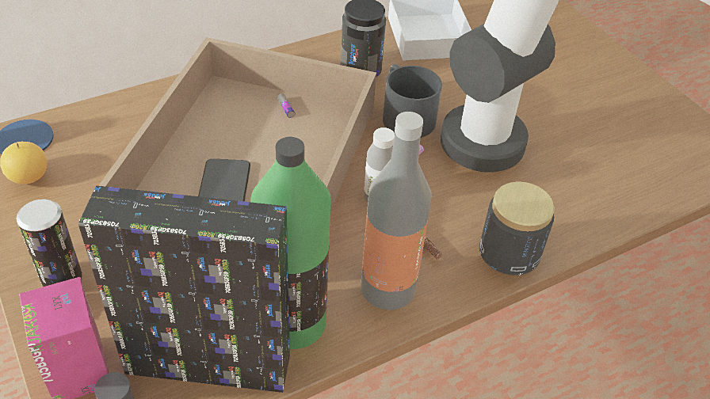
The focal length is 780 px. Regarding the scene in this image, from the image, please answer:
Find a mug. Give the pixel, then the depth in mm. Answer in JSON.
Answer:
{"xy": [413, 88], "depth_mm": 1327}

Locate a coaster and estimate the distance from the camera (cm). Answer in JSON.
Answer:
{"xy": [26, 133], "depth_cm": 125.2}

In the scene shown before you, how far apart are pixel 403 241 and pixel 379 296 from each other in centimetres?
11.6

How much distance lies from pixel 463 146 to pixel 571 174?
0.593 ft

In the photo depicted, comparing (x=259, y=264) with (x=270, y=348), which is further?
(x=270, y=348)

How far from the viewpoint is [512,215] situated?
1.035 metres

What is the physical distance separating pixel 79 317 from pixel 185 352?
0.126 metres

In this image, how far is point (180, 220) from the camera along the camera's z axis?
30.45 inches

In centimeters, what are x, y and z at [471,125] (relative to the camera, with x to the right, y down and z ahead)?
(18.2, -11.6, 122.8)

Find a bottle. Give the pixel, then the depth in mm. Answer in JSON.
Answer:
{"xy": [396, 221], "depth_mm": 925}

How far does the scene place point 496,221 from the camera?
1051 millimetres

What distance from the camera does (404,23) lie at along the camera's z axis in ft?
4.986

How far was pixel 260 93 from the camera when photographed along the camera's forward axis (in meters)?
1.350

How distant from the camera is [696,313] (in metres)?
2.065

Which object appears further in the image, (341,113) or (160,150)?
(341,113)

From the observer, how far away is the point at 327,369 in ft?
3.231

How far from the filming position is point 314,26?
1.836 m

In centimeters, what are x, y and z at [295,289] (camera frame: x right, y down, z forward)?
(-6.9, 10.5, 91.2)

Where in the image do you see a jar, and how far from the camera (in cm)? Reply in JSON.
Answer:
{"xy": [363, 35], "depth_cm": 131.5}

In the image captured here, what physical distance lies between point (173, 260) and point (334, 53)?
2.455ft

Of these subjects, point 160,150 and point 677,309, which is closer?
point 160,150
